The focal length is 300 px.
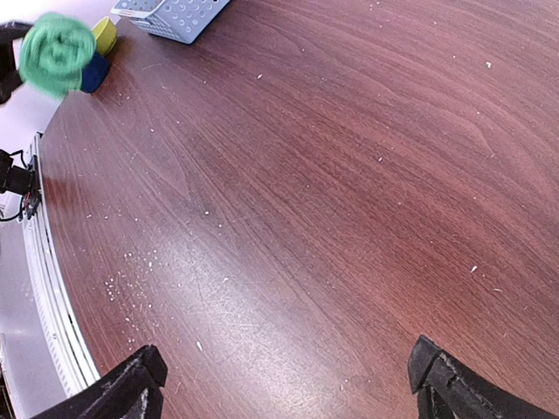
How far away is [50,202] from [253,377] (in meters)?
0.523

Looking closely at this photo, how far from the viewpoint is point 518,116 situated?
17.5 centimetres

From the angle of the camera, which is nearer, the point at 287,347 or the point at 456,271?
the point at 456,271

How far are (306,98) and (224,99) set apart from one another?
0.097 m

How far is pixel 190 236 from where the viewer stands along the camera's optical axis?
10.82 inches

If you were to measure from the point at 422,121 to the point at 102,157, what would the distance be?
1.403 ft

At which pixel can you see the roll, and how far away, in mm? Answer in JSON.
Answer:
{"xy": [57, 51], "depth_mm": 171}

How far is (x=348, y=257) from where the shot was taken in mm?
210

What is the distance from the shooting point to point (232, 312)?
23.6cm

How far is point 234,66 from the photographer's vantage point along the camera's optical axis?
31.2 cm

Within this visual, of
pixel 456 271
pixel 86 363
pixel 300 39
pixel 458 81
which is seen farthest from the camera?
pixel 86 363

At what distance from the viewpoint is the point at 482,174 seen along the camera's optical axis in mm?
181

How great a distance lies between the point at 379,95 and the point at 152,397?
252 millimetres

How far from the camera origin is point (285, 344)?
0.694 feet

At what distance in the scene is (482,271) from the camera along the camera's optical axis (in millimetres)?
167

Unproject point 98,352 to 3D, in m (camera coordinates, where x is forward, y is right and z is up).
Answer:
(0.302, -0.242, -0.188)

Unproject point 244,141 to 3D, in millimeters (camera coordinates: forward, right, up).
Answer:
(275, -37, 62)

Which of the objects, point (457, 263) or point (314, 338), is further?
point (314, 338)
